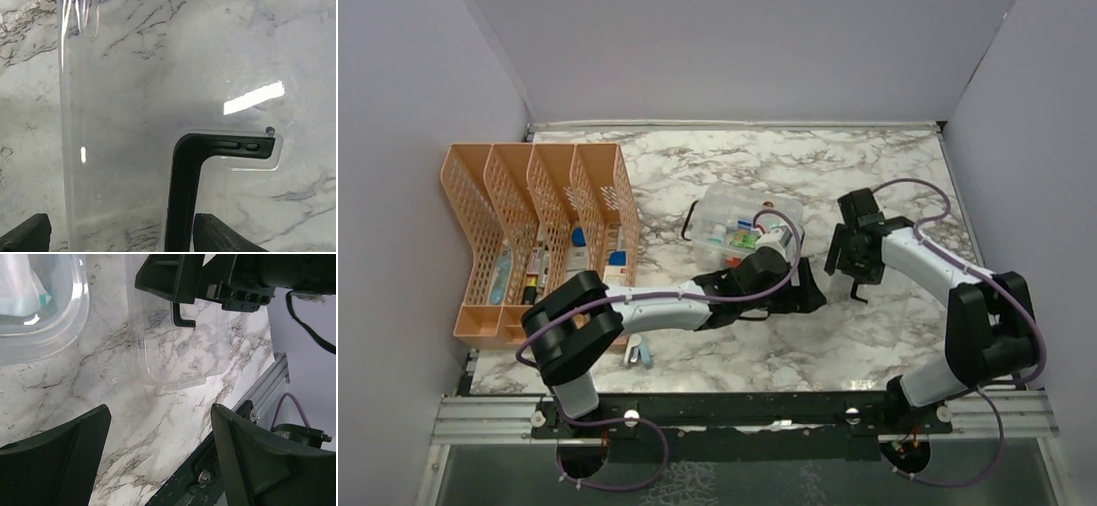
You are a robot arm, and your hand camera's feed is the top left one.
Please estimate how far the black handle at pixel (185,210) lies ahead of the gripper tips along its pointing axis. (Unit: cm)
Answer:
~1.9 cm
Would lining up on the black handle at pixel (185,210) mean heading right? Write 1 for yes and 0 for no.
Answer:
1
